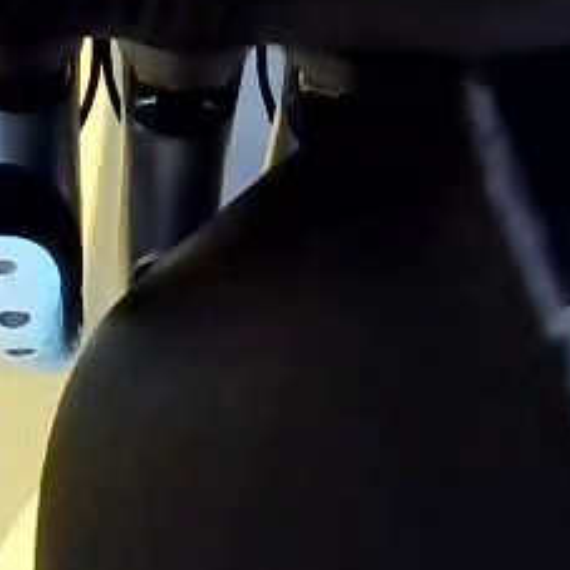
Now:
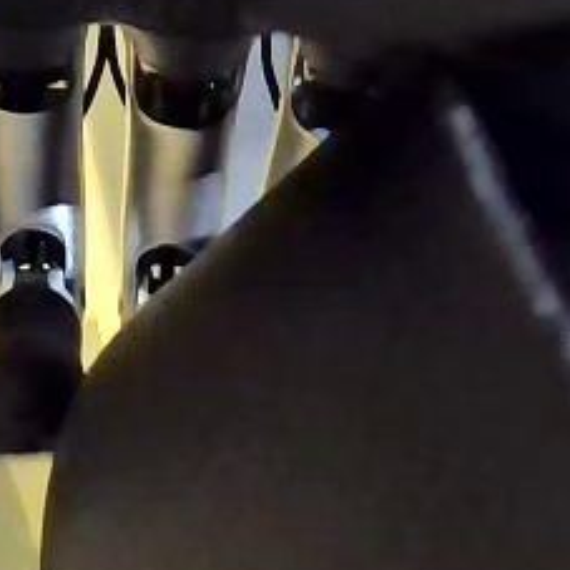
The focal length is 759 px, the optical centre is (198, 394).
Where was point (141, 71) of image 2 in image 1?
on the gripper
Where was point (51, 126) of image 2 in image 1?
on the gripper
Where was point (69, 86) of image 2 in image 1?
on the gripper
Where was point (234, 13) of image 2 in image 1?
on the gripper
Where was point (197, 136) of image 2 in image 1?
on the gripper
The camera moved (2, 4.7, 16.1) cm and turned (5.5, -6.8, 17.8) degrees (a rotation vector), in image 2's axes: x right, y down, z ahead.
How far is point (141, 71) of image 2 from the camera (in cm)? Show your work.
Match in image 1: it moves with the camera, so can't triangulate
Estimated depth ≈ 10.1 cm
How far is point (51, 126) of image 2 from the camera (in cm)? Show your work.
Match in image 1: it moves with the camera, so can't triangulate
Estimated depth ≈ 10.9 cm
